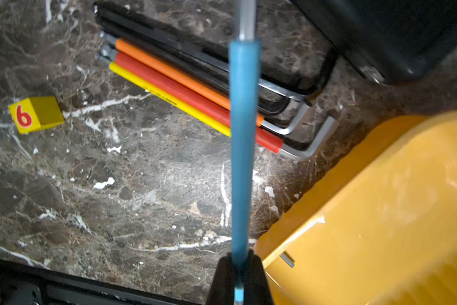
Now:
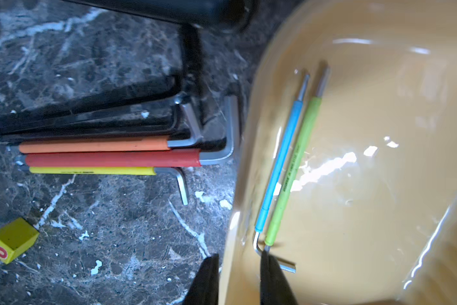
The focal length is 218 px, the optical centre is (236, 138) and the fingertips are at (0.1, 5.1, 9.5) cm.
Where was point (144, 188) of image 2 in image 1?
[208, 142]
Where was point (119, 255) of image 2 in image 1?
[139, 184]
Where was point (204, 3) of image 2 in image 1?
[407, 69]
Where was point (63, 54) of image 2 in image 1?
out of view
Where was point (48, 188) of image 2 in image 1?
[110, 89]
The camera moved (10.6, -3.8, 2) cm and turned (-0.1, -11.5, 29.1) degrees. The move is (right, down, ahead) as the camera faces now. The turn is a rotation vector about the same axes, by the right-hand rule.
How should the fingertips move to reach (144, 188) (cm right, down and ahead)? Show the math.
Match in image 1: (208, 142)
Lens distortion: small
Without the rotation = (208, 142) rotated by (0.1, 11.5, -29.1) degrees = (255, 144)
Disparity in x = 255 - 144 = 111 px
Pixels from centre = 255 - 236 = 19 px
Depth = (focal length * move right - pixels from centre * move ahead) / disparity = (218 * 10.6 - 19 * 2) / 111 = (2310.8 - 38) / 111 = 2272.8 / 111 = 20.5 cm
Right of the camera ≈ -8.7 cm
Down from the camera ≈ 4.3 cm
Offset = (right, down, depth) - fingertips = (-8.7, 4.3, 20.5) - (0.1, 5.1, 9.5) = (-8.8, -0.8, 11.0) cm
Between the fingers? no
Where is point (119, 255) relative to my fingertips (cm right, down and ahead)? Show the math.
Match in image 1: (139, 184)
Lens distortion: small
Without the rotation = (139, 184) rotated by (0.1, 11.5, -29.1) degrees = (218, 210)
Disparity in x = 218 - 119 = 99 px
Pixels from centre = 218 - 236 = -18 px
Depth = (focal length * move right - pixels from centre * move ahead) / disparity = (218 * 10.6 - (-18) * 2) / 99 = (2310.8 - (-36)) / 99 = 2346.8 / 99 = 23.7 cm
Right of the camera ≈ -12.7 cm
Down from the camera ≈ 11.9 cm
Offset = (right, down, depth) - fingertips = (-12.7, 11.9, 23.7) - (0.1, 5.1, 9.5) = (-12.8, 6.8, 14.2) cm
Between the fingers? no
